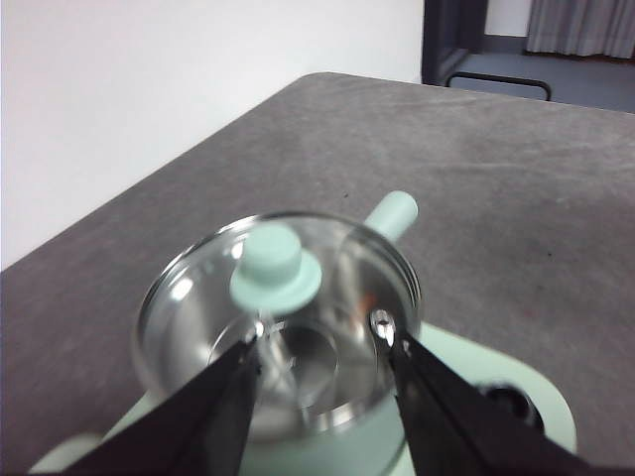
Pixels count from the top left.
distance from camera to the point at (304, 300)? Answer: The point at (304, 300) sits about 9.1 inches away.
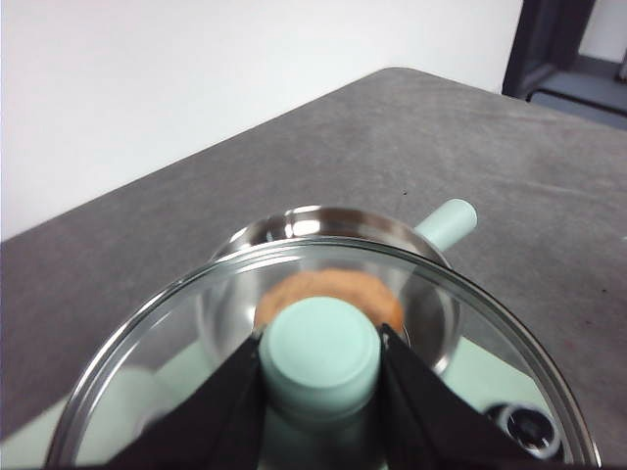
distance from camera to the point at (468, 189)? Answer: The point at (468, 189) sits about 23.0 inches away.
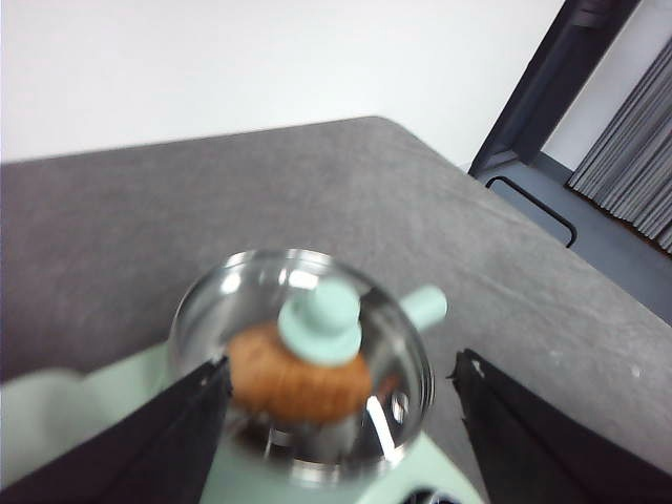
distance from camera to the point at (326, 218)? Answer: The point at (326, 218) sits about 24.8 inches away.
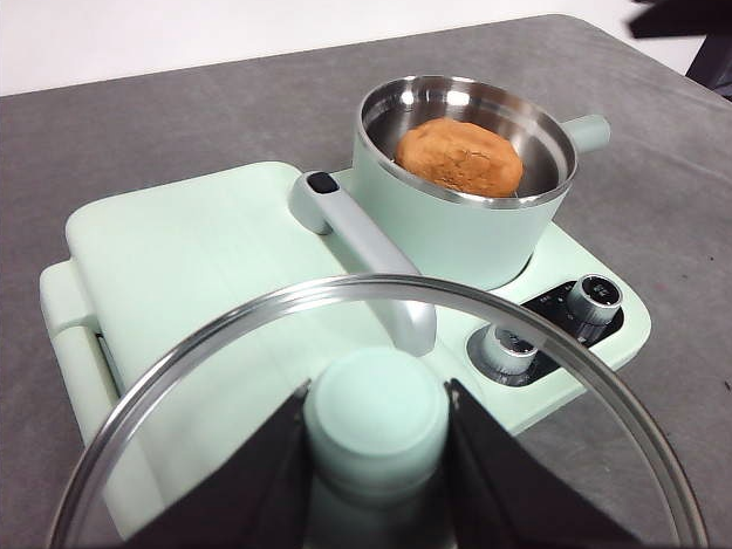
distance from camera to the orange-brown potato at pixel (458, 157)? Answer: The orange-brown potato at pixel (458, 157) sits about 14.3 inches away.
